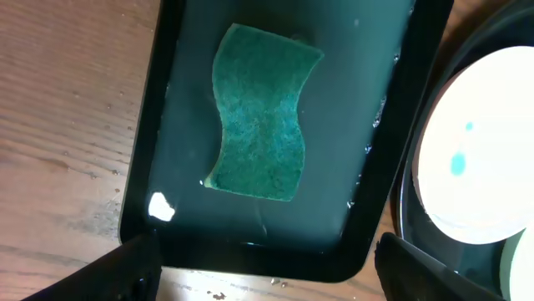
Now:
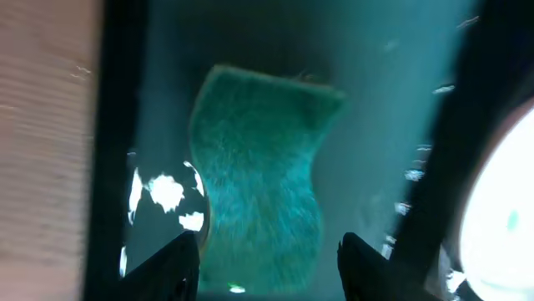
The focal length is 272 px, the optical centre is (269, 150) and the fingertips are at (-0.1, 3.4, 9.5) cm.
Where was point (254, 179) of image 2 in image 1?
[257, 106]
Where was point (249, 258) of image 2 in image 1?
[250, 169]
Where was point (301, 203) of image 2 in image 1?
[290, 131]
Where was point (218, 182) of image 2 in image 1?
[230, 107]
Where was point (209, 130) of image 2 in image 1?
[227, 65]
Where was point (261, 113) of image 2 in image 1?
[264, 56]
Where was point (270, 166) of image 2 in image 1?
[269, 96]
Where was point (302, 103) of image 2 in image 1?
[292, 52]
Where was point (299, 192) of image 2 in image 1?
[288, 122]
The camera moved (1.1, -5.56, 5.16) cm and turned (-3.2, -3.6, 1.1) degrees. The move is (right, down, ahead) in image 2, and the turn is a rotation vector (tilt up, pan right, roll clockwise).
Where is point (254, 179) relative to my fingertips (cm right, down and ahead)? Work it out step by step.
Match in image 1: (257, 106)
Lens distortion: small
With the camera's turn undone = (257, 106) rotated by (3.2, 3.6, -1.1) degrees = (273, 90)
Disparity in y = 90 - 179 = -89 px
Pixels from centre = 90 - 150 = -60 px
Depth = (focal length · move down - pixels from centre · move ahead) / disparity = (272 · (-5.56) - (-60) · 5.16) / (-89) = (-1512.32 - (-309.6)) / (-89) = -1202.72 / (-89) = 13.5 cm
Right of the camera = (x - centre x) · depth / focal length = (254 - 269) · 13.5 / 272 = -0.7 cm
Down from the camera = (y - centre y) · depth / focal length = (179 - 150) · 13.5 / 272 = 1.4 cm
From the fingertips = (right, down, depth) - fingertips = (-0.7, 1.4, 13.5) - (-0.1, 3.4, 9.5) = (-0.6, -2.0, 4.0) cm
Between the fingers? no
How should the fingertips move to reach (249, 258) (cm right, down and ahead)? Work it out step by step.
Match in image 1: (250, 169)
Lens distortion: small
With the camera's turn undone = (250, 169) rotated by (3.2, 3.6, -1.1) degrees = (267, 154)
Disparity in y = 154 - 258 = -104 px
Pixels from centre = 154 - 150 = 4 px
Depth = (focal length · move down - pixels from centre · move ahead) / disparity = (272 · (-5.56) - 4 · 5.16) / (-104) = (-1512.32 - 20.64) / (-104) = -1532.96 / (-104) = 14.7 cm
Right of the camera = (x - centre x) · depth / focal length = (249 - 269) · 14.7 / 272 = -1.1 cm
Down from the camera = (y - centre y) · depth / focal length = (258 - 150) · 14.7 / 272 = 5.8 cm
From the fingertips = (right, down, depth) - fingertips = (-1.1, 5.8, 14.7) - (-0.1, 3.4, 9.5) = (-1.0, 2.4, 5.2) cm
Between the fingers? no
